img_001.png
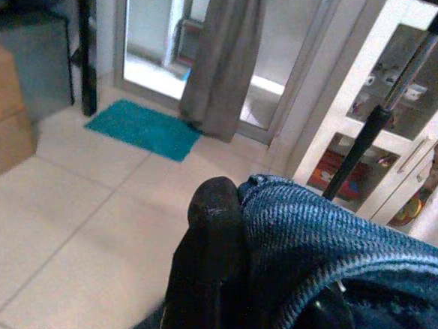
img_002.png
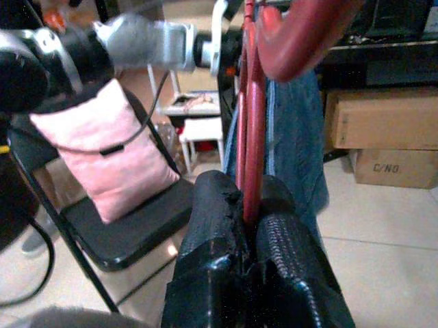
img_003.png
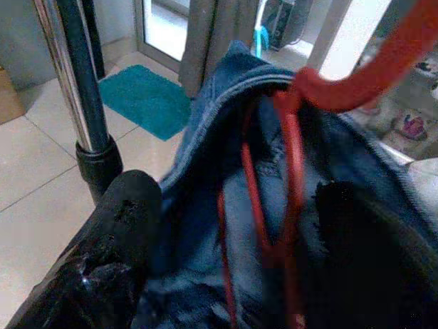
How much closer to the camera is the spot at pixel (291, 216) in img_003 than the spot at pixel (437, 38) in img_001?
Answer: 31.2 cm
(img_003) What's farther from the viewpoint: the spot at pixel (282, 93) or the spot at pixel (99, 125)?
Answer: The spot at pixel (99, 125)
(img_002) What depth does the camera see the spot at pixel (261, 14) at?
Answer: 7.2 cm
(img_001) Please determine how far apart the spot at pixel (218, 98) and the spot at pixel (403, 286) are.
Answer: 129.2 cm
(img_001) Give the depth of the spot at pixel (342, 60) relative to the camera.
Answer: 107.3 cm
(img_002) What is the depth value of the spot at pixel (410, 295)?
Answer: 86.7 cm
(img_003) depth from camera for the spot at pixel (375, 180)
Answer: 9.7 cm
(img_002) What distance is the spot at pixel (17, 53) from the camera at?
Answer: 26.2 cm
